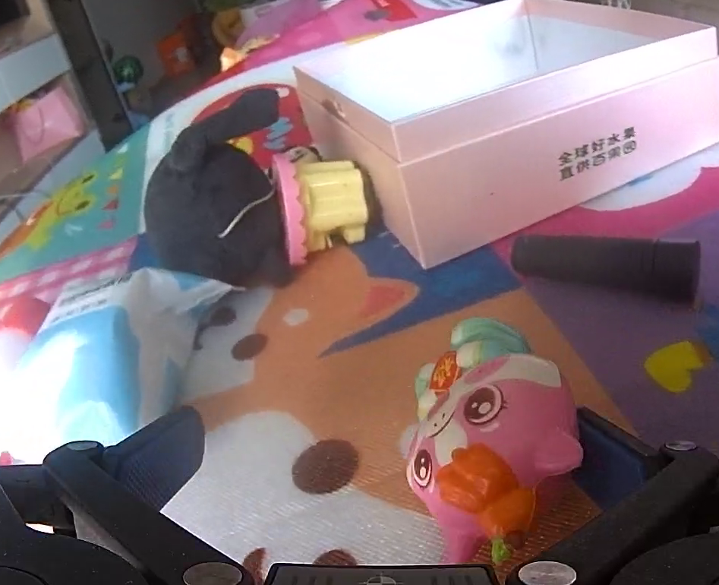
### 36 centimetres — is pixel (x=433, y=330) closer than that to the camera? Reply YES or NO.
YES

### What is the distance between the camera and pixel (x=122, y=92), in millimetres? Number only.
2859

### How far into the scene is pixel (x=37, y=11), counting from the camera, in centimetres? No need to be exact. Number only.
211

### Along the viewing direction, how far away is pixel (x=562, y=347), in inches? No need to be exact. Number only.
7

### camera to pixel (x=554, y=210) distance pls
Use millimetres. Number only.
251

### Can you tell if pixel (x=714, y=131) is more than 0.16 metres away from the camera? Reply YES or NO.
YES

